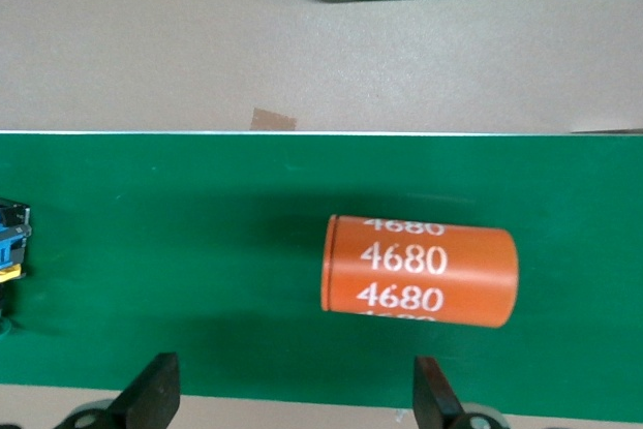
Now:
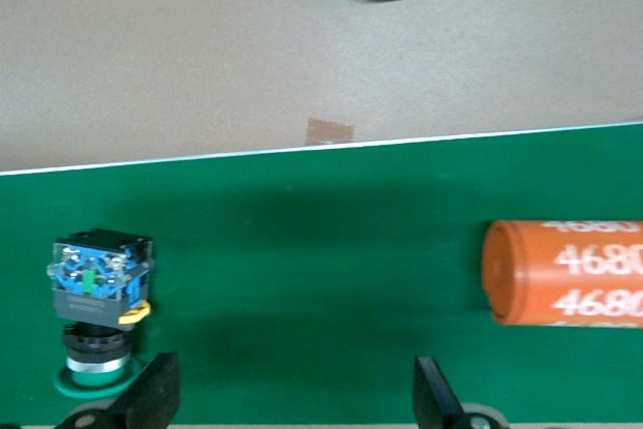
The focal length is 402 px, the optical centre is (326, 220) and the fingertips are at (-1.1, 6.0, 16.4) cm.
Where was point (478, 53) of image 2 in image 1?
[417, 59]
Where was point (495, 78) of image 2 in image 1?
[432, 84]
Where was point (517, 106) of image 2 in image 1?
[450, 113]
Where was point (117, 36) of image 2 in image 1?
[75, 11]
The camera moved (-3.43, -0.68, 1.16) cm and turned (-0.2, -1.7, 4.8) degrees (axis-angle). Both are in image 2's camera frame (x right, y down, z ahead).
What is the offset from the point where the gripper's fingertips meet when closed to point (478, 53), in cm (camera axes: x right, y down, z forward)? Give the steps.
Match in image 1: (417, 59)
Lens distortion: small
Corrected for the turn = (417, 59) rotated by (0.2, 1.7, -4.8) degrees = (416, 49)
Disparity in x = 416 - 478 = -62 px
Pixels from centre = 416 - 326 = 90 px
Depth = (focal length * move right - pixels from centre * move ahead) / disparity = (402 * (-3.43) - 90 * 1.16) / (-62) = (-1378.86 - 104.4) / (-62) = -1483.26 / (-62) = 23.9 cm
Right of the camera ≈ 9.1 cm
Down from the camera ≈ -10.1 cm
Offset = (right, down, depth) - fingertips = (9.1, -10.1, 23.9) - (-1.1, 6.0, 16.4) = (10.2, -16.1, 7.5) cm
Between the fingers? no
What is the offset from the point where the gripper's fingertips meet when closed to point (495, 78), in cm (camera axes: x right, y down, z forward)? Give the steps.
Match in image 1: (432, 84)
Lens distortion: small
Corrected for the turn = (432, 84) rotated by (0.2, 1.7, -4.8) degrees = (433, 72)
Disparity in x = 433 - 495 = -62 px
Pixels from centre = 433 - 326 = 107 px
Depth = (focal length * move right - pixels from centre * move ahead) / disparity = (402 * (-3.43) - 107 * 1.16) / (-62) = (-1378.86 - 124.12) / (-62) = -1502.98 / (-62) = 24.2 cm
Right of the camera ≈ 10.3 cm
Down from the camera ≈ -8.7 cm
Offset = (right, down, depth) - fingertips = (10.3, -8.7, 24.2) - (-1.1, 6.0, 16.4) = (11.4, -14.7, 7.8) cm
Between the fingers? no
